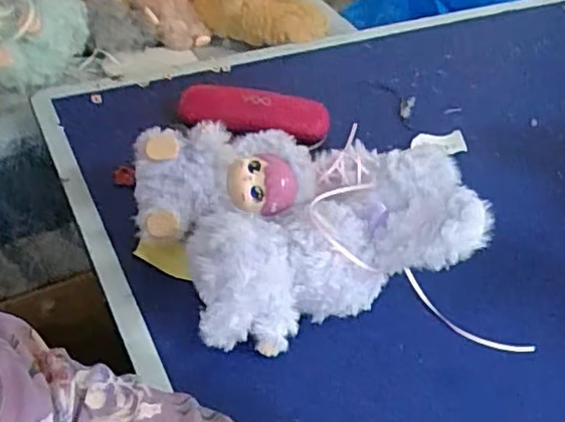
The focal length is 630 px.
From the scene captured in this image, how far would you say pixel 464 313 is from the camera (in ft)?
1.668

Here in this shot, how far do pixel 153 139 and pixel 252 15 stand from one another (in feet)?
1.047

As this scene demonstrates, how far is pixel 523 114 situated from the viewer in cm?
73.6

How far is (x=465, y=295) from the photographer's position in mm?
526

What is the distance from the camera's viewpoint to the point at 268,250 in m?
0.455

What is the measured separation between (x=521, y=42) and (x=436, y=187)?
0.452 metres

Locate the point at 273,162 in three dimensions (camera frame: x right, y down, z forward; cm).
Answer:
(-0.7, -4.1, 52.4)

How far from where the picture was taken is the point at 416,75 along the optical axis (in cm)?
75.6

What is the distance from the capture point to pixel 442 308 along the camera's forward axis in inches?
19.90

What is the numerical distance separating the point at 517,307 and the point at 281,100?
29.0 cm

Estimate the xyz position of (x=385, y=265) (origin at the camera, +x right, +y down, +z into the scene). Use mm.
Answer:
(77, 41, 471)

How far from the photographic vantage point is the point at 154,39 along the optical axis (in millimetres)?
747

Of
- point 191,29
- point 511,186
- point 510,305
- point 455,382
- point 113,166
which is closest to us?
point 455,382

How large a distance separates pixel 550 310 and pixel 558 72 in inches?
15.83

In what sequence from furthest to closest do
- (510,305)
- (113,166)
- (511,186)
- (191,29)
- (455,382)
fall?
(191,29) → (511,186) → (113,166) → (510,305) → (455,382)

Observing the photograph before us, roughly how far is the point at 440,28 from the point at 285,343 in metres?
0.537

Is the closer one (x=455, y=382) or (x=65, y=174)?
(x=455, y=382)

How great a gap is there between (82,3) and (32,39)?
79 mm

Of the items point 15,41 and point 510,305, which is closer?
point 510,305

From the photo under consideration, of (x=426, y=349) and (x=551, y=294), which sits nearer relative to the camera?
(x=426, y=349)

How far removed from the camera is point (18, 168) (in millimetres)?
651

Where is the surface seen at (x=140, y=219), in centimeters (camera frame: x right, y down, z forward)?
(-11.4, 0.7, 50.4)

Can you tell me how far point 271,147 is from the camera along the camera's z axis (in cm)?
53.5
